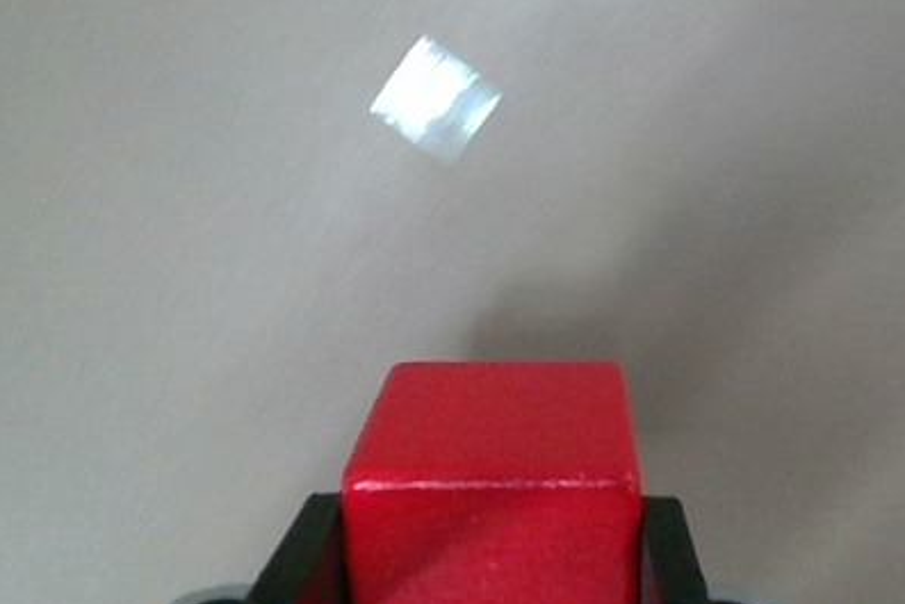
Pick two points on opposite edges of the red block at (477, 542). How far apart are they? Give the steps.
Actual span ≈ 4.7 cm
Edge pixels: (347, 542), (637, 542)
Span in pixels = 637 - 347 = 290 px
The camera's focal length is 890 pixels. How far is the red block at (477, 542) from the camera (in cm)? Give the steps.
Distance = focal length * actual span / span in pixels = 890 * 4.7 / 290 = 14.4 cm
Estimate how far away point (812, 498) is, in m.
0.276
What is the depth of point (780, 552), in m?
0.277
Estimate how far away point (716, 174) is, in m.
0.267
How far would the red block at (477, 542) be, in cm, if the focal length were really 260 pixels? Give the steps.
Distance = focal length * actual span / span in pixels = 260 * 4.7 / 290 = 4.2 cm
